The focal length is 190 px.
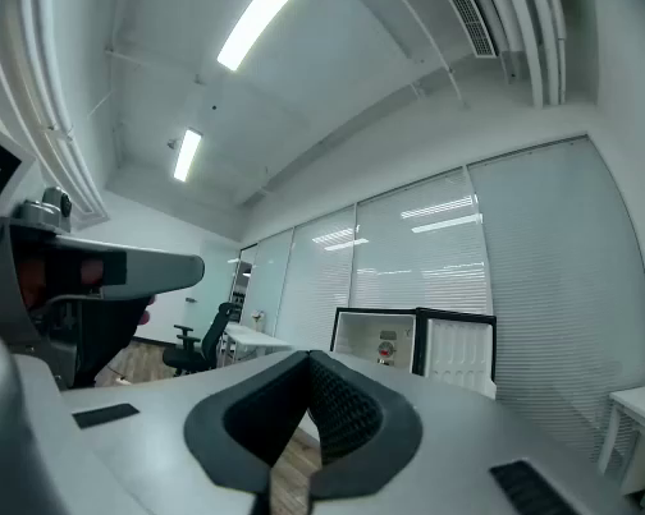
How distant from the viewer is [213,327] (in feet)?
7.12

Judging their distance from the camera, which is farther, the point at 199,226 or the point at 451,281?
the point at 199,226

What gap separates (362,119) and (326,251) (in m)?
1.82

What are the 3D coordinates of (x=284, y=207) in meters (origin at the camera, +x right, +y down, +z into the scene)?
(-0.653, -0.871, 3.245)

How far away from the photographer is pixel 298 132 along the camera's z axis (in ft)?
7.93

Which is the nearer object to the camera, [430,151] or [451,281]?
[451,281]

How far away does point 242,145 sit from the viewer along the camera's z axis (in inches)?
104.93

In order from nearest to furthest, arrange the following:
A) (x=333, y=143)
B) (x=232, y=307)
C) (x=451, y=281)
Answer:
(x=451, y=281), (x=232, y=307), (x=333, y=143)

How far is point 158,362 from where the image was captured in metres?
2.22

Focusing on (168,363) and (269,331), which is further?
(269,331)

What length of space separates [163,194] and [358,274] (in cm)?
418.7

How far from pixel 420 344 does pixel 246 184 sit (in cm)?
399.8

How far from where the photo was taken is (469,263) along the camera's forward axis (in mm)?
1158

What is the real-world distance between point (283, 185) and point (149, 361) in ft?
12.66

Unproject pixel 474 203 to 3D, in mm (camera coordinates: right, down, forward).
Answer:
(1130, -391, 1210)

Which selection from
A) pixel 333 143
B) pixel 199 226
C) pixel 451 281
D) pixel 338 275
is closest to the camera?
pixel 451 281

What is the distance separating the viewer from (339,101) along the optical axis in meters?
1.91

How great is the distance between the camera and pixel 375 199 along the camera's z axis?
1.92 m

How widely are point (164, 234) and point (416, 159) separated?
14.505 ft

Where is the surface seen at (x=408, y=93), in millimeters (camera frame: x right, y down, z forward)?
(1032, -1896, 1742)

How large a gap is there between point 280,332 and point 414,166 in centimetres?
242.1

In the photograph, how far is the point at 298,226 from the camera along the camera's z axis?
9.101 ft

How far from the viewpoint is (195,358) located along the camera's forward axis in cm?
188.6
